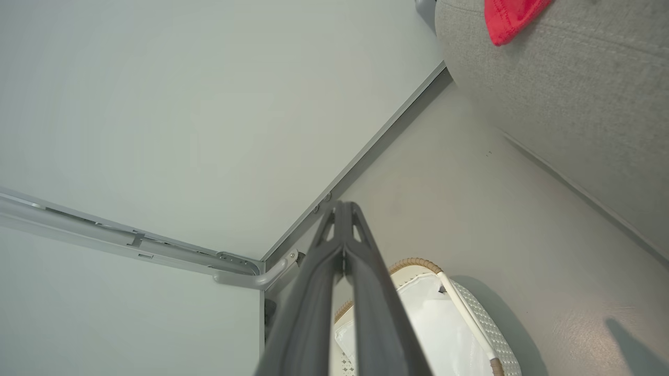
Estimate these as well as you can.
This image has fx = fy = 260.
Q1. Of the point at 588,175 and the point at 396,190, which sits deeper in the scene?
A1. The point at 396,190.

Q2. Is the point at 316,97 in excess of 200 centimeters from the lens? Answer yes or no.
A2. No.

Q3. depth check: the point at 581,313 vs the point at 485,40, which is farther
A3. The point at 581,313.

